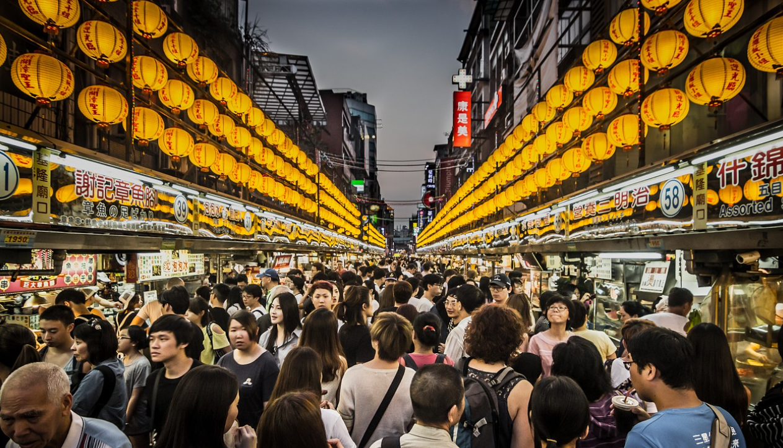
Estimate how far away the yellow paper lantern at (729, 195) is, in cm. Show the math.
Endpoints: (718, 195), (743, 195)
Physical size: about 30.6 cm
Size in the image = 743 - 718 = 25 px
Focal length: about 470 px
Depth = focal length * physical size / size in the image = 470 * 30.6 / 25 = 575.3 cm
